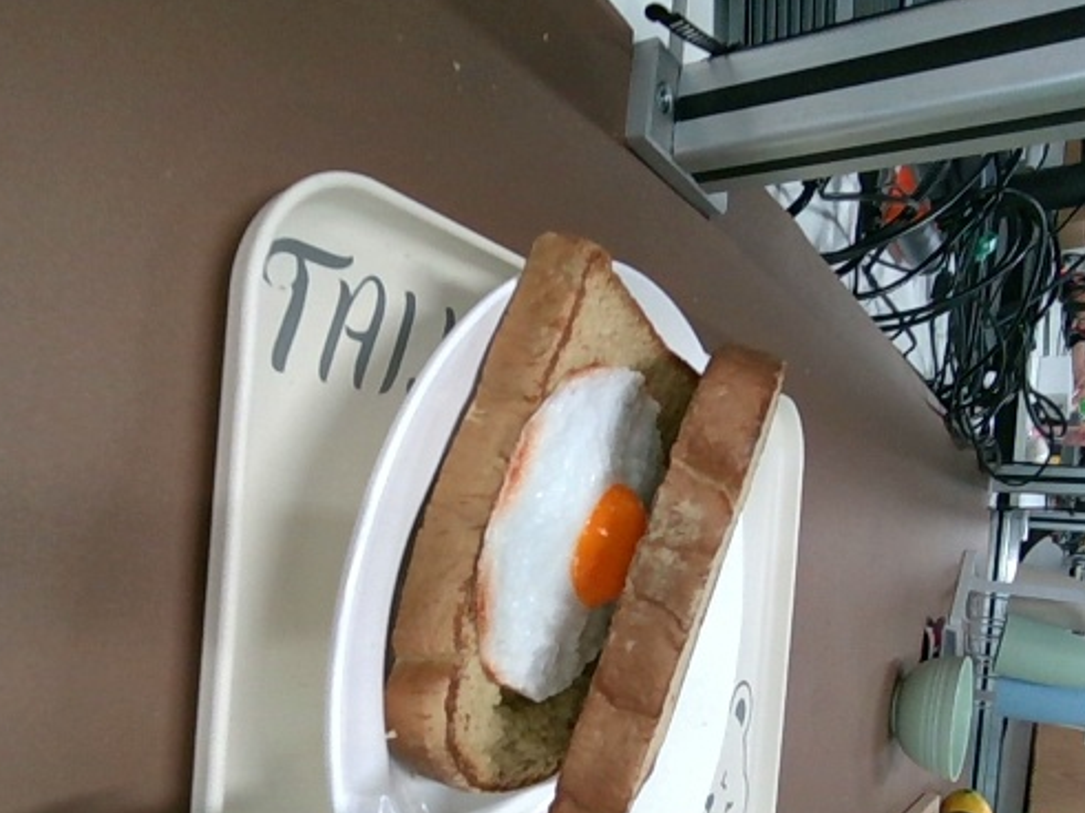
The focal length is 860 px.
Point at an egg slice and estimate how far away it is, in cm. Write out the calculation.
Location: (566, 529)
Opposite edges: (510, 686), (621, 369)
Size in the image = sqrt((621 - 510)^2 + (686 - 369)^2) = 336 px
Actual size ≈ 8.6 cm
Distance = focal length * actual size / size in the image = 860 * 8.6 / 336 = 22.0 cm
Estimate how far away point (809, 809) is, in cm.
59.7
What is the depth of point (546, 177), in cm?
28.0
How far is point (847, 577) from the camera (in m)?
0.63
